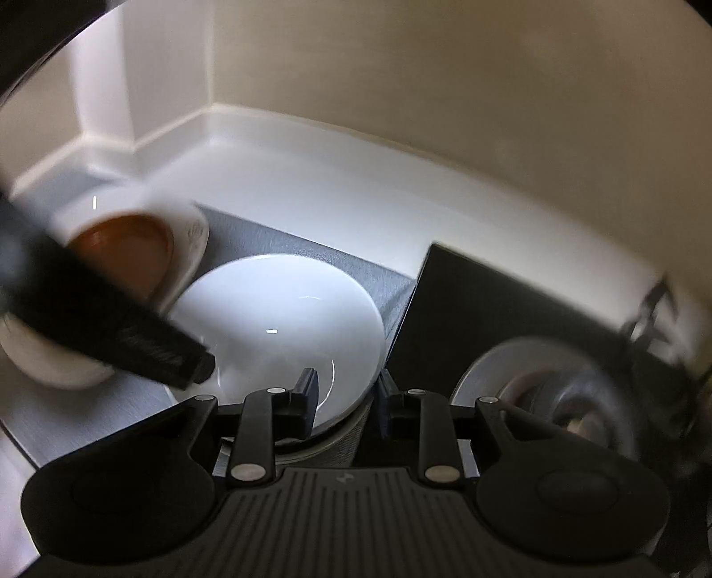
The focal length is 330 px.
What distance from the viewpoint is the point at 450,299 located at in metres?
0.282

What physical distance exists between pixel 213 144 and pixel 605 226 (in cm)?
54.2

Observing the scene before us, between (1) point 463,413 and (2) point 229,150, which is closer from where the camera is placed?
(1) point 463,413

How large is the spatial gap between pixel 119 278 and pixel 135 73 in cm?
25.2

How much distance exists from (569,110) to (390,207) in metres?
0.232

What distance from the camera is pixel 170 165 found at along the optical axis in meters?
0.375

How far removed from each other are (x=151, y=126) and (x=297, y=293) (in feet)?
1.141

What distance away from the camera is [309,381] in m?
0.118

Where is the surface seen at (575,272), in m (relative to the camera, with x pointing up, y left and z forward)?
(0.033, -0.275, 0.338)

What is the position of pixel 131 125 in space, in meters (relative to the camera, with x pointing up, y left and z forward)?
(0.211, 0.268, 0.293)

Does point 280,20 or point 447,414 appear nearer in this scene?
point 447,414

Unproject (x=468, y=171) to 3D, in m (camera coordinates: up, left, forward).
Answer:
(0.145, -0.133, 0.340)

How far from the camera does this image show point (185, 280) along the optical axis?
0.700 feet

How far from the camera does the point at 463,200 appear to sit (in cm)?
35.8

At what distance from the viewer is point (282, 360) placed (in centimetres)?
17.6

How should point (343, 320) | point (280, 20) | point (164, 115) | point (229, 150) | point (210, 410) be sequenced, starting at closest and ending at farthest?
point (210, 410) < point (343, 320) < point (280, 20) < point (164, 115) < point (229, 150)

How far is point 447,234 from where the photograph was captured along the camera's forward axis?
0.342m

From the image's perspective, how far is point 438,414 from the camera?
0.270ft

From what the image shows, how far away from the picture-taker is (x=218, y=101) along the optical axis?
392 millimetres

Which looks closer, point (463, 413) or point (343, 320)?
point (463, 413)

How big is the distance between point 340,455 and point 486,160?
1.080 feet

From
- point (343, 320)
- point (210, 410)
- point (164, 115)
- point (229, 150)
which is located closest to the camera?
point (210, 410)

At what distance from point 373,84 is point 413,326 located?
268mm
